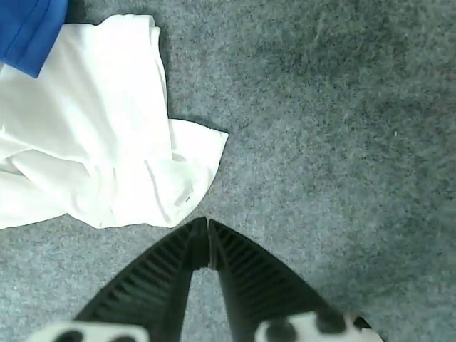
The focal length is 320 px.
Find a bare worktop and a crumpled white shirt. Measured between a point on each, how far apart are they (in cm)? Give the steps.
Bare worktop: pixel (342, 142), depth: about 21.7 cm
Crumpled white shirt: pixel (86, 142), depth: about 19.6 cm
Difference across the image: about 16.3 cm
Depth difference = 21.7 - 19.6 = 2.1 cm
Distance = sqrt(difference across the image^2 + depth difference^2) = sqrt(16.3^2 + 2.1^2) = 16.4 cm
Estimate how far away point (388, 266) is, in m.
0.24
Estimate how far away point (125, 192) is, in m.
0.21
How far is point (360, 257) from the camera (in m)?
0.24
